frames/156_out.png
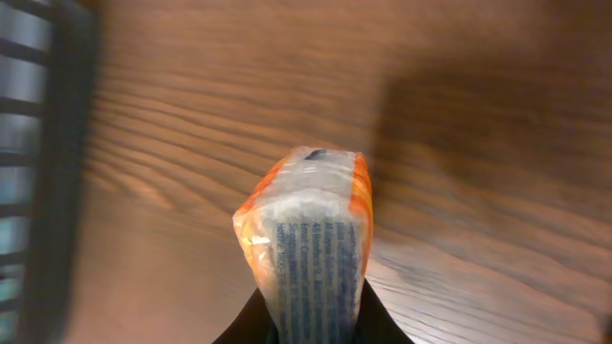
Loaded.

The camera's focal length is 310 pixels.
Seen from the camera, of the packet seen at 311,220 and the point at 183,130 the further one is the point at 183,130.
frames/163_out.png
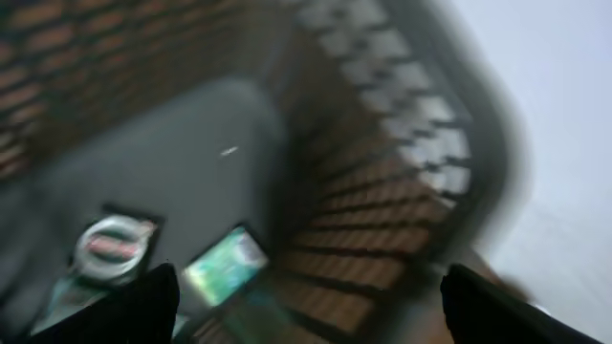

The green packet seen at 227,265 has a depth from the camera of 14.6 inches.
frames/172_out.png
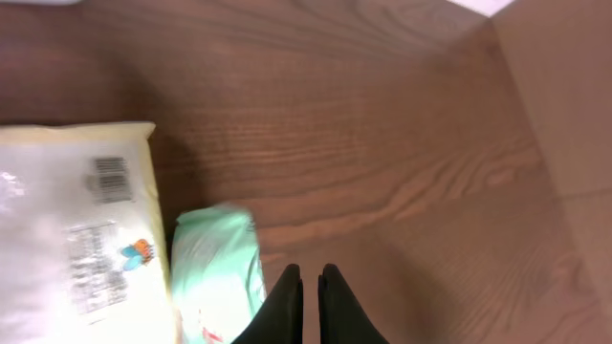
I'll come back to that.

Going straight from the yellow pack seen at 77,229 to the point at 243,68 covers 7.4 inches.
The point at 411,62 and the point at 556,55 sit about 15.6 inches from each other.
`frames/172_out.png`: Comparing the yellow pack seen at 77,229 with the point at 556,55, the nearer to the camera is the yellow pack seen at 77,229.
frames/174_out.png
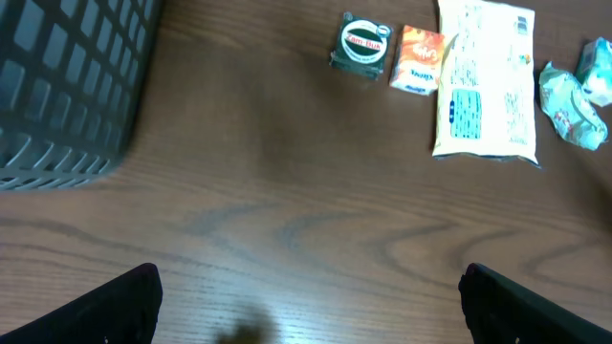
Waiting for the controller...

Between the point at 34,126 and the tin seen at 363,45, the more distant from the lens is the tin seen at 363,45.
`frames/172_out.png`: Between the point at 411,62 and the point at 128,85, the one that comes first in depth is the point at 128,85.
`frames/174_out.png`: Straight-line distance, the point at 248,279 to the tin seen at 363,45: 11.7 inches.
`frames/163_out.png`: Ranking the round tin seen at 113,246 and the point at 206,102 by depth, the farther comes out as the point at 206,102.
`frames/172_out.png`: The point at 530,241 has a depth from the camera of 20.1 inches.
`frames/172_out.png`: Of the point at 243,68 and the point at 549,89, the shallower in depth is the point at 243,68.
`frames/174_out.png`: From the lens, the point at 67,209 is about 12.9 inches away.
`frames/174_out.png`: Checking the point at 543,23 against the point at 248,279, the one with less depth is the point at 248,279.
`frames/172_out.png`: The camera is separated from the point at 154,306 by 6.3 inches.
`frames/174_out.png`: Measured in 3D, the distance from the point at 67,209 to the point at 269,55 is 11.1 inches.
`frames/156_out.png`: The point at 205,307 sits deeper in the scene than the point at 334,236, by 6.0 inches.
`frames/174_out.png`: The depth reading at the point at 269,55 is 14.8 inches.
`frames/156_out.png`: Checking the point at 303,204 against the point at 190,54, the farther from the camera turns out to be the point at 190,54.
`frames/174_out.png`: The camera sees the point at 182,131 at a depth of 13.9 inches.
